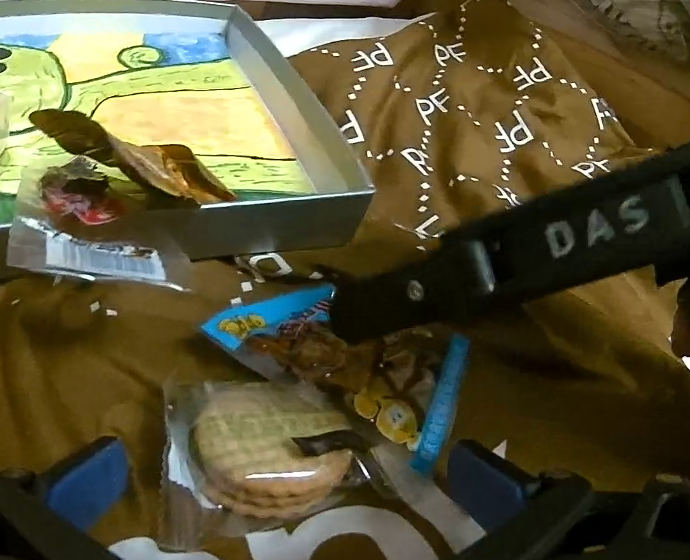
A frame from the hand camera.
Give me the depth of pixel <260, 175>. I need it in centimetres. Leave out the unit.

26.9

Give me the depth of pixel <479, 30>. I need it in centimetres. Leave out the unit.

40.7

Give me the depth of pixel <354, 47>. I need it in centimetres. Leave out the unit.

36.4

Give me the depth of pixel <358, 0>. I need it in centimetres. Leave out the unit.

47.2

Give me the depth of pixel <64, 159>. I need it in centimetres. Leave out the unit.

22.8

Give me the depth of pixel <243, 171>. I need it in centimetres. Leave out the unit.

26.6

